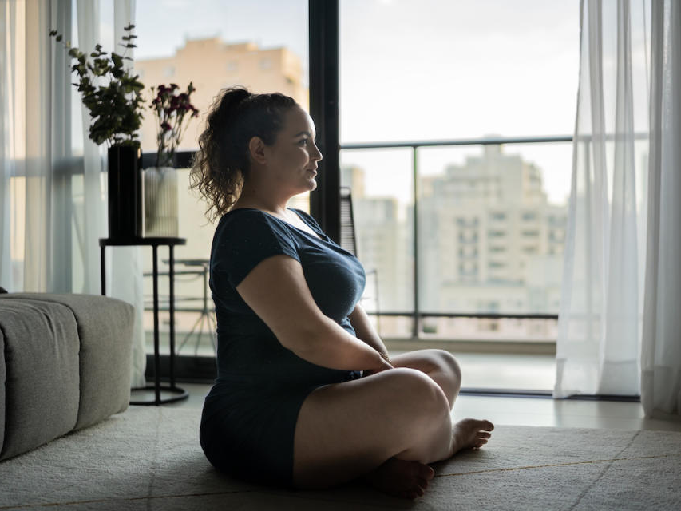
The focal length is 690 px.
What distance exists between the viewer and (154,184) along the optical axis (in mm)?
2631

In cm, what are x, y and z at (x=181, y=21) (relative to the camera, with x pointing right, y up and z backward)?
(-69, 102, -300)

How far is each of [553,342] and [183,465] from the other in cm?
269

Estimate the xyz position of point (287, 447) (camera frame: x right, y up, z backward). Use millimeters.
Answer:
(-113, -407, -1454)

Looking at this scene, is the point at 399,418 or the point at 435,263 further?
the point at 435,263

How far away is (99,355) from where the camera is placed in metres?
2.15

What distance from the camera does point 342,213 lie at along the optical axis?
3965 millimetres

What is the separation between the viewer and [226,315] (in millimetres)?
1558

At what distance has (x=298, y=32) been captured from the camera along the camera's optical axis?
9.49 feet

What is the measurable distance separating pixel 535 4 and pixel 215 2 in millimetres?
2259

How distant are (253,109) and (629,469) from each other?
4.16 feet

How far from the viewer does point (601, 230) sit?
248 cm

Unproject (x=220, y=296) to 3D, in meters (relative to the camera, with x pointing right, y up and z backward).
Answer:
(-0.27, -0.09, -1.53)

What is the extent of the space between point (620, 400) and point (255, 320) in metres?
1.62

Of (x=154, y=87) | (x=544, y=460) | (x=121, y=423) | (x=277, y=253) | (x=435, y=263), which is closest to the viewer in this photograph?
(x=277, y=253)

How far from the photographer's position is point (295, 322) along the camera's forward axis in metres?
1.38

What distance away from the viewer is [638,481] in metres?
1.59

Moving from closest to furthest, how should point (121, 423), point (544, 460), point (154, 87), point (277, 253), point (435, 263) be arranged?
1. point (277, 253)
2. point (544, 460)
3. point (121, 423)
4. point (154, 87)
5. point (435, 263)

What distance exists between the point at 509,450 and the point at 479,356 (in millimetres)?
1955

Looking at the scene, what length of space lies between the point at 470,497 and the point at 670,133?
1.52 meters

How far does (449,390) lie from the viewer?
1.87 meters

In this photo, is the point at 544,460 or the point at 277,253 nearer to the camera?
the point at 277,253

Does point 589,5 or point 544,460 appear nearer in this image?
point 544,460
